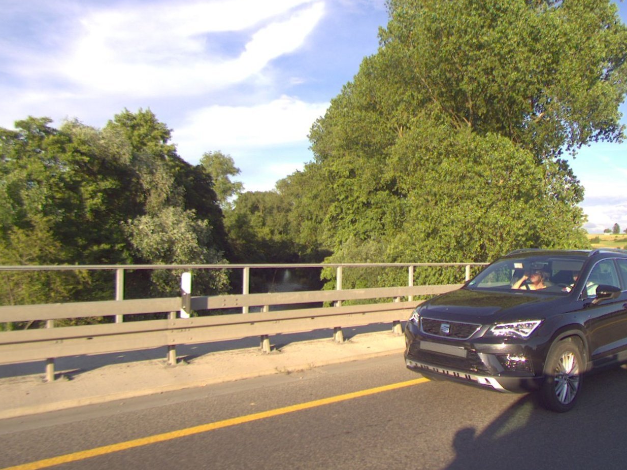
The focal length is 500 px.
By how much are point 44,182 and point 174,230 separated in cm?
970

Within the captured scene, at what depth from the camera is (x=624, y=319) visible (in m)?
5.38

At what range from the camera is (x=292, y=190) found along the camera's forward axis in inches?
3023

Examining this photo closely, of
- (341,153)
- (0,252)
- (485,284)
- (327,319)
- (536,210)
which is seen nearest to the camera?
(485,284)

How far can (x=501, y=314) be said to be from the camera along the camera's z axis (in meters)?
4.75

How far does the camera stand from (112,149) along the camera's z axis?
1715 inches

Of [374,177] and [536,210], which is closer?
[536,210]

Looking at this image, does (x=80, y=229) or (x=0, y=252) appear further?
(x=80, y=229)

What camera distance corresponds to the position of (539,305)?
15.1 feet

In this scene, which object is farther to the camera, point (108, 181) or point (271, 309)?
point (108, 181)

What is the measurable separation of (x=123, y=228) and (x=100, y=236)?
7.06ft

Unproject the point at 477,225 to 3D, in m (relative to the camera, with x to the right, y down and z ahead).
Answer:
(8.56, -0.50, 25.44)

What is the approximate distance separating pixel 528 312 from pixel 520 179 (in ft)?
71.0

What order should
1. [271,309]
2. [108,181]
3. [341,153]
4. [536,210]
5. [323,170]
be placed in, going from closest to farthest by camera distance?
[271,309] < [536,210] < [108,181] < [341,153] < [323,170]

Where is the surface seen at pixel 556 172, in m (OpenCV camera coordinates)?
(16.21, -4.00, 32.18)

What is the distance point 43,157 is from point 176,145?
608 inches

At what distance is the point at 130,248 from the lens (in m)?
45.9

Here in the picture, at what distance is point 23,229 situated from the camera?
120 feet

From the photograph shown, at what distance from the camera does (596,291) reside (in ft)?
18.7

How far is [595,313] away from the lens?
497 cm

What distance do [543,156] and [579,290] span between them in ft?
96.0

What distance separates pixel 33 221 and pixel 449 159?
27.0 m

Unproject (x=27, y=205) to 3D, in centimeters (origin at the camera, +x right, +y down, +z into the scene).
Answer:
(-1891, -182, 3610)
